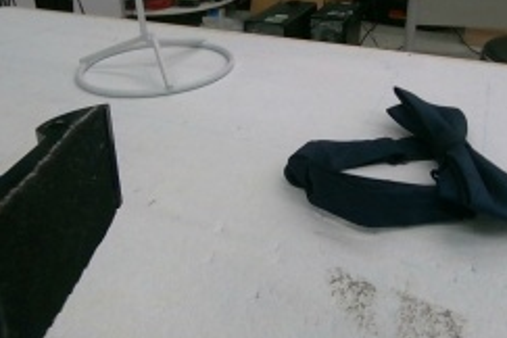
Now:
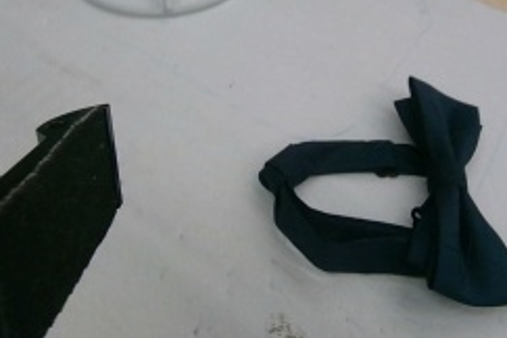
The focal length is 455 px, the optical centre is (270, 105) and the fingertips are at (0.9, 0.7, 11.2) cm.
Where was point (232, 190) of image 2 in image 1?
[261, 191]
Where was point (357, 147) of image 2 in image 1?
[366, 144]
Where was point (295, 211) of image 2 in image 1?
[328, 180]
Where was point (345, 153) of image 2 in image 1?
[357, 148]
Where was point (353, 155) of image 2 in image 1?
[364, 149]
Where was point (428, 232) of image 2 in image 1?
[451, 174]
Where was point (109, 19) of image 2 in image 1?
[116, 102]
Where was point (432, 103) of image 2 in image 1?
[422, 103]
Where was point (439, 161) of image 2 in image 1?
[441, 134]
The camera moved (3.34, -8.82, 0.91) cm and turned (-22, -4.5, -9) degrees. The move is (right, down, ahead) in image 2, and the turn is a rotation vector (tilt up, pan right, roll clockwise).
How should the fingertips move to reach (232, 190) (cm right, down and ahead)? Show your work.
Same point in image 1: (261, 191)
Lens distortion: small
Without the rotation = (261, 191) rotated by (22, 4.5, 9) degrees = (298, 15)
Disparity in y = 15 - 190 = -175 px
Pixels from centre = 15 - 105 = -90 px
Depth = (focal length × move down - pixels from centre × move ahead) / disparity = (455 × (-8.82) - (-90) × 0.91) / (-175) = (-4013.1 - (-81.9)) / (-175) = -3931.2 / (-175) = 22.5 cm
Right of the camera = (x - centre x) × depth / focal length = (232 - 270) × 22.5 / 455 = -1.9 cm
Down from the camera = (y - centre y) × depth / focal length = (190 - 105) × 22.5 / 455 = 4.2 cm
From the fingertips = (right, down, depth) - fingertips = (-1.9, 4.2, 22.5) - (0.9, 0.7, 11.2) = (-2.8, 3.5, 11.3) cm
If I closed now, would that point be between the fingertips? no
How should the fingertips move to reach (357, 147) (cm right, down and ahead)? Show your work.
Same point in image 1: (366, 144)
Lens distortion: small
Without the rotation = (366, 144) rotated by (22, 4.5, 9) degrees = (415, -16)
Disparity in y = -16 - 147 = -163 px
Pixels from centre = -16 - 105 = -121 px
Depth = (focal length × move down - pixels from centre × move ahead) / disparity = (455 × (-8.82) - (-121) × 0.91) / (-163) = (-4013.1 - (-110.11)) / (-163) = -3902.99 / (-163) = 23.9 cm
Right of the camera = (x - centre x) × depth / focal length = (357 - 270) × 23.9 / 455 = 4.6 cm
Down from the camera = (y - centre y) × depth / focal length = (147 - 105) × 23.9 / 455 = 2.2 cm
From the fingertips = (right, down, depth) - fingertips = (4.6, 2.2, 23.9) - (0.9, 0.7, 11.2) = (3.7, 1.5, 12.7) cm
If I closed now, would that point be between the fingertips? no
